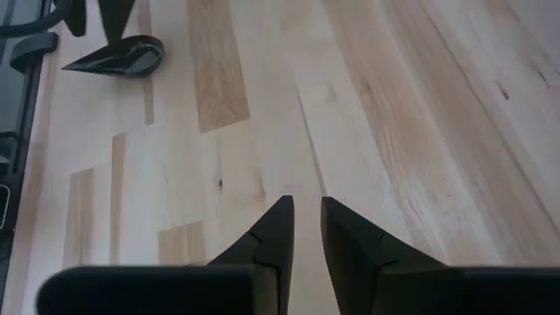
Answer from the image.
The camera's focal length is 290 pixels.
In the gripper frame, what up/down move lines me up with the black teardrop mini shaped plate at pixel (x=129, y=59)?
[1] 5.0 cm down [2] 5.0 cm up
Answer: 2
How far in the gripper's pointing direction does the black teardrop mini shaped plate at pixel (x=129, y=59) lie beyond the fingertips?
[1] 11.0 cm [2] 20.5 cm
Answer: 2
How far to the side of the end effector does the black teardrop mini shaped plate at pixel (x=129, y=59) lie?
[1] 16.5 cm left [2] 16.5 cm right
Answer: 1
